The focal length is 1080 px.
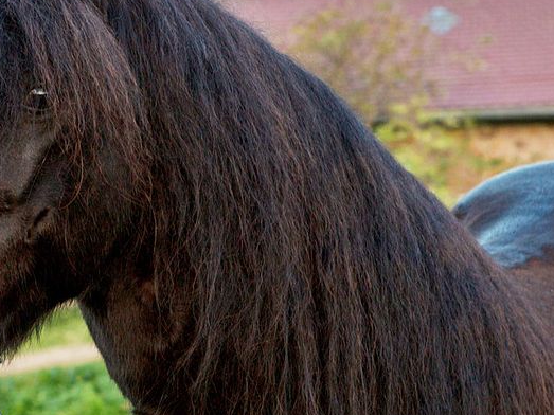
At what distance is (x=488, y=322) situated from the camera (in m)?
2.08

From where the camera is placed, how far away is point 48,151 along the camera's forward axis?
1.55 metres

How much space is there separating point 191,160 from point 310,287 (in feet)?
0.98

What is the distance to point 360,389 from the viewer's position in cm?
186

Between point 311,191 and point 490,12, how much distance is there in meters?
20.1

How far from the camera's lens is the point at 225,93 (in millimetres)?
1734

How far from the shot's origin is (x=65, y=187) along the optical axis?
157cm

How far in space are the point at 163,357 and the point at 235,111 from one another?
0.42 metres

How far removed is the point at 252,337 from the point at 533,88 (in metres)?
17.7

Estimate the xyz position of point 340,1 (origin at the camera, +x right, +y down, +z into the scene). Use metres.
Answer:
(0.95, -3.17, 17.25)

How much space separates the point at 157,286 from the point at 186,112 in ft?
0.92

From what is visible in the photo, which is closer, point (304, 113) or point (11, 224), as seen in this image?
point (11, 224)

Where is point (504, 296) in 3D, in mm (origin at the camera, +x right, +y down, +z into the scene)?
(437, 176, 2188)

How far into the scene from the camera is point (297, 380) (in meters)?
1.81

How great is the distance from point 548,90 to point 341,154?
17448mm

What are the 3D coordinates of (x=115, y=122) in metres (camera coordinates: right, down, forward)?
(-0.24, -0.13, 1.59)

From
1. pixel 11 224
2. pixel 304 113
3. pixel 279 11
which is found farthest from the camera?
pixel 279 11

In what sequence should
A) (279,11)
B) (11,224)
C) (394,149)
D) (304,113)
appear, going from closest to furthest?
(11,224), (304,113), (394,149), (279,11)

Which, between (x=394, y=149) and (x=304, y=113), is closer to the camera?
(x=304, y=113)

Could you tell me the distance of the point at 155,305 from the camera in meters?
1.74

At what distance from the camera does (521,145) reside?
1850 cm

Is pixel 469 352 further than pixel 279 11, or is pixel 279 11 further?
pixel 279 11

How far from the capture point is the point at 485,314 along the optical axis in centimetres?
207
